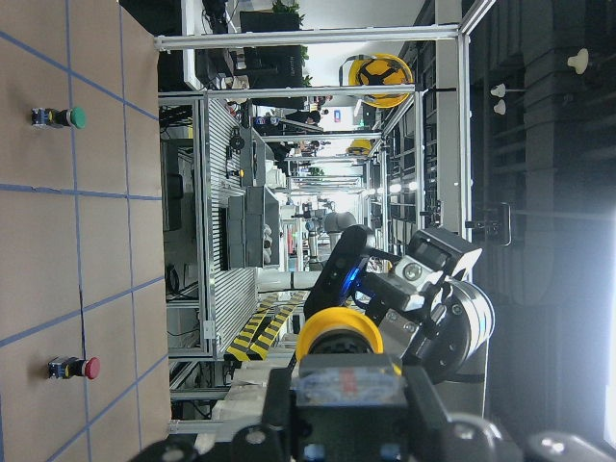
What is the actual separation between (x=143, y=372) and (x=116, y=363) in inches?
5.61

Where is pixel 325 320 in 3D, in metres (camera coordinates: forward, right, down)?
(0.205, 0.004, 0.041)

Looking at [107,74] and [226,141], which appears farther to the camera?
[226,141]

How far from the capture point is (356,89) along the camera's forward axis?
203.1 centimetres

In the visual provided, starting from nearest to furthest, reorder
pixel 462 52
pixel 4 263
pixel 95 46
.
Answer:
1. pixel 4 263
2. pixel 95 46
3. pixel 462 52

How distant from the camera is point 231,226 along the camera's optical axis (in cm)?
203.0

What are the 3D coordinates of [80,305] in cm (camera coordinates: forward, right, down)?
(85.3, -44.8, 14.3)

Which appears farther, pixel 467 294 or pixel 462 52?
pixel 462 52

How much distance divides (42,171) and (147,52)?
0.61 meters

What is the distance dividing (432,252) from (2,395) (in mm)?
653

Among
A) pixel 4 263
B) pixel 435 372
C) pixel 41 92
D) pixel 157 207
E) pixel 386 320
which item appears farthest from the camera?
pixel 157 207

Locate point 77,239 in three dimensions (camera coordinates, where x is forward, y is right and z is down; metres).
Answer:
(0.855, -0.454, 0.017)

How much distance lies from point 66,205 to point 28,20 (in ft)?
1.03

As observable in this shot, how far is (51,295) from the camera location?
767 millimetres

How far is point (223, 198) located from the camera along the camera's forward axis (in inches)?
78.77

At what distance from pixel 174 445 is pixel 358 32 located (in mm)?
1361

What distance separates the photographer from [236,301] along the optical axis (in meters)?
2.06

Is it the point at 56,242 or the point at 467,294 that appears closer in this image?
the point at 467,294

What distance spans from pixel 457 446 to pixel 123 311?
3.406 feet

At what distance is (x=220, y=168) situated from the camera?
1.98 metres

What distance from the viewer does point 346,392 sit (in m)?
0.14

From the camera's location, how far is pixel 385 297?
30.9cm

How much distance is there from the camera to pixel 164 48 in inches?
51.08
